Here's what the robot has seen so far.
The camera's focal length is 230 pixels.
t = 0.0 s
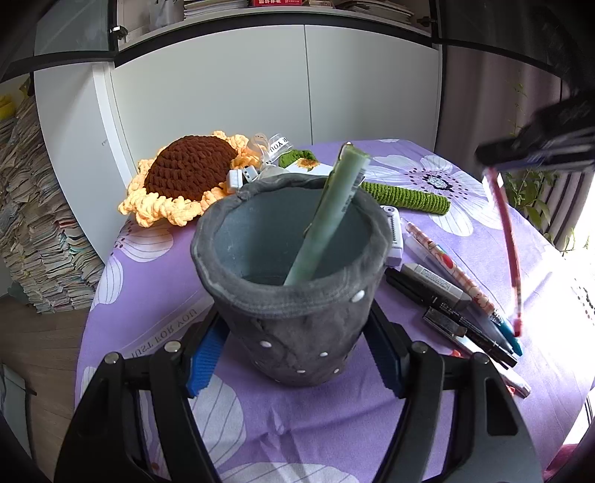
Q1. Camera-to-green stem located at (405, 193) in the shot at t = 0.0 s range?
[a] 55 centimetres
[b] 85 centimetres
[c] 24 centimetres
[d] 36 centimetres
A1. c

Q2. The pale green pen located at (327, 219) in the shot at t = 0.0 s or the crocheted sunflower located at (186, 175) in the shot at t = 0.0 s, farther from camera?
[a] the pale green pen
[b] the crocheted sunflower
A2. b

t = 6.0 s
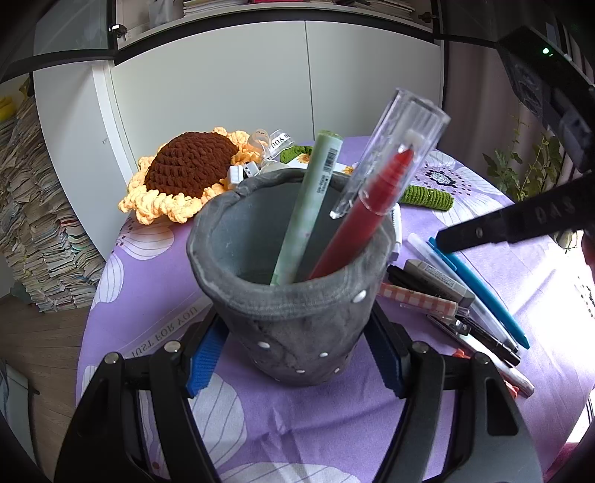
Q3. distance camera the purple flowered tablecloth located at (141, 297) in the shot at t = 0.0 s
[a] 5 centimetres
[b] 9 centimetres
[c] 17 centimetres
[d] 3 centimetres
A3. c

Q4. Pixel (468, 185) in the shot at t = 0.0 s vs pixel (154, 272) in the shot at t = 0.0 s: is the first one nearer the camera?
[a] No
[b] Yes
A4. a

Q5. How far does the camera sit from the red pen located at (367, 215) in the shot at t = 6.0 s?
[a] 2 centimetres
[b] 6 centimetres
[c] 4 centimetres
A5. b

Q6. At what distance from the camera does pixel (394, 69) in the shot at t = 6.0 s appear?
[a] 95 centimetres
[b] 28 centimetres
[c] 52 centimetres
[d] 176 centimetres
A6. c

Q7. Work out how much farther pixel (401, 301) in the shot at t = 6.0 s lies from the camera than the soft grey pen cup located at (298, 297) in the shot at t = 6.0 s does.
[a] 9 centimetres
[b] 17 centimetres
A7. a

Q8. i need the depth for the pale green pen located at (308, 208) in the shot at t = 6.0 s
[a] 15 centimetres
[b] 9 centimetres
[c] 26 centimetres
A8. b

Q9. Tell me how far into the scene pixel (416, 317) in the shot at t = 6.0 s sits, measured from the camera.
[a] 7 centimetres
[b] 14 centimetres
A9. b

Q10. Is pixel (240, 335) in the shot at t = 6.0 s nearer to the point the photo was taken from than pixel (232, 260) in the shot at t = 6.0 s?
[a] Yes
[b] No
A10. a

